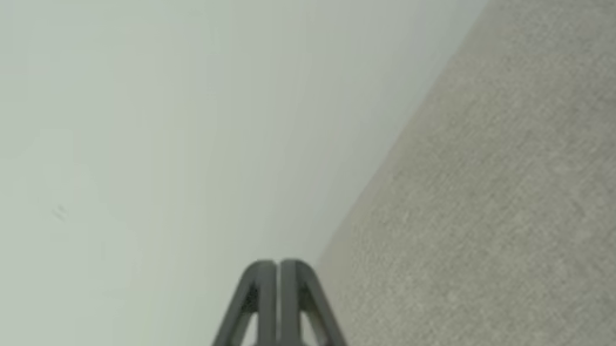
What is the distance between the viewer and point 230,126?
64.1cm

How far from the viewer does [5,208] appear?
0.681 metres

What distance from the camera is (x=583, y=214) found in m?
0.222

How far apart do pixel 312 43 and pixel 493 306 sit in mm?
417

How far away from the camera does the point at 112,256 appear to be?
0.716 metres

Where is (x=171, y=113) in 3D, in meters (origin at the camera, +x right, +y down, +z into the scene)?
(-0.151, -0.066, 0.633)

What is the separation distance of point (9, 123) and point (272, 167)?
0.300 meters

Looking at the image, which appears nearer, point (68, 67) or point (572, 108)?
point (572, 108)

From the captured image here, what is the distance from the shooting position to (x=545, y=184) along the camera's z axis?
248 millimetres

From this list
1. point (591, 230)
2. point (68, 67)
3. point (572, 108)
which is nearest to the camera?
point (591, 230)

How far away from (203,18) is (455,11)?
0.251 m

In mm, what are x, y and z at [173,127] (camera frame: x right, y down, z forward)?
(-151, -52, 641)

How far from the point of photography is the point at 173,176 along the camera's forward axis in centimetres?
66.7

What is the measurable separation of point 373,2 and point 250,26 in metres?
0.124

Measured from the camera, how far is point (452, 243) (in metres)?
0.289

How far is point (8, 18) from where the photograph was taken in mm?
585

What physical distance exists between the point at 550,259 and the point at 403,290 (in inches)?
4.05

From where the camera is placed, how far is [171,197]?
0.680m

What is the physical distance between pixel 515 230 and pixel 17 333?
2.472 ft

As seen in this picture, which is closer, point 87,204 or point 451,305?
point 451,305

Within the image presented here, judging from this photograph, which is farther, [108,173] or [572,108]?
[108,173]

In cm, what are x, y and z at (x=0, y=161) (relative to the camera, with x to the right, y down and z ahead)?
(-36.1, -1.6, 65.4)

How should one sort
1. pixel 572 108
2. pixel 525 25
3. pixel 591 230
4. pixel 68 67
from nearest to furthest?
pixel 591 230 < pixel 572 108 < pixel 525 25 < pixel 68 67
